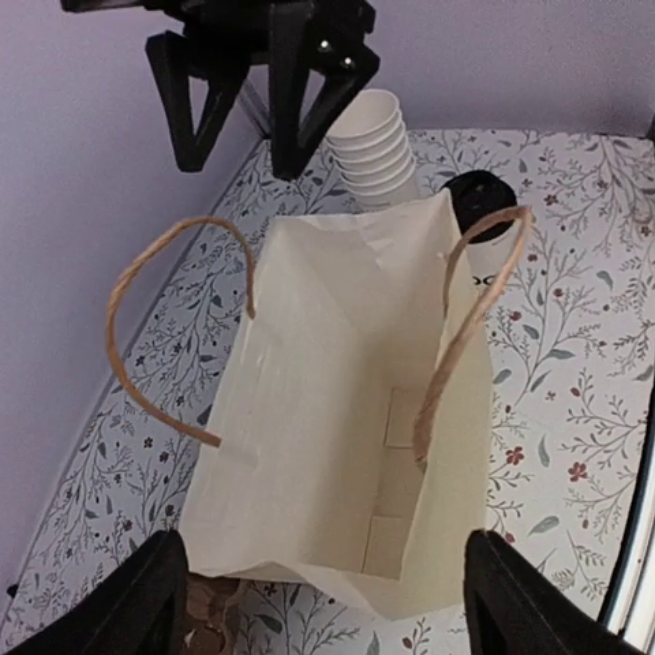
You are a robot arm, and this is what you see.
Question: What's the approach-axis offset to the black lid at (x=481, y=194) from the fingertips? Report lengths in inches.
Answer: 14.8 inches

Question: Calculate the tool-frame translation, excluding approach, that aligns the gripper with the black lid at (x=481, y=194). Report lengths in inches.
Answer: right by 6.0 inches, up by 0.6 inches

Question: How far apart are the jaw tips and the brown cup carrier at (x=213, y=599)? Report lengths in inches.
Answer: 15.4 inches

